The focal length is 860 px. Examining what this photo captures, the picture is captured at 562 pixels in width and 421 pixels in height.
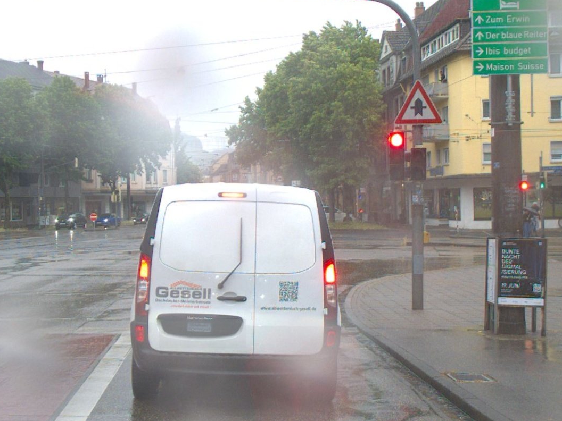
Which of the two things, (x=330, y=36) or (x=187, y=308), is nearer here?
(x=187, y=308)

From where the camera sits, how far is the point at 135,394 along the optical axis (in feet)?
21.9

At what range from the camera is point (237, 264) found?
681 centimetres

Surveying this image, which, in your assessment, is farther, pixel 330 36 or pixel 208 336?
pixel 330 36

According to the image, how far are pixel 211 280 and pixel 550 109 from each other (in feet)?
21.9

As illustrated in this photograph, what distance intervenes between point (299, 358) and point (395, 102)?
886 cm

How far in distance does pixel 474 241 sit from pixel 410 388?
441 centimetres

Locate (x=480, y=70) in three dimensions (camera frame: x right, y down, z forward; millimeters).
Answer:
(2629, -1765, 11476)

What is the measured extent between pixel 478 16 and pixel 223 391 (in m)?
6.90

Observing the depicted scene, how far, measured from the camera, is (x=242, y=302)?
6.79 metres

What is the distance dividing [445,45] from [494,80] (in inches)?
31.5

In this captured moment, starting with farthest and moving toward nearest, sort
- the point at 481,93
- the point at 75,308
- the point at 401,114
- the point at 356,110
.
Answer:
the point at 356,110 → the point at 401,114 → the point at 481,93 → the point at 75,308

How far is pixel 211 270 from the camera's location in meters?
6.82

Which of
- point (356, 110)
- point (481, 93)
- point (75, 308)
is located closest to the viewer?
point (75, 308)

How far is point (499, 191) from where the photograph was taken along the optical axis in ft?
38.9

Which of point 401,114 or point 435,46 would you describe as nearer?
point 435,46

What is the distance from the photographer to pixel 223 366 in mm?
6705

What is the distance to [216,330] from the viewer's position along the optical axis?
22.3 ft

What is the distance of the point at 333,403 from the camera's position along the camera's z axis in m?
6.78

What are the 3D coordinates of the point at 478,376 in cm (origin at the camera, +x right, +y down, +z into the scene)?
(185, 148, 814)

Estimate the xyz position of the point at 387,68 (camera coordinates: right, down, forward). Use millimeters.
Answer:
(1484, -1894, 12109)

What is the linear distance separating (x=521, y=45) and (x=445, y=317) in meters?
4.27

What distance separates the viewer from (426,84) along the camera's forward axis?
48.8 ft
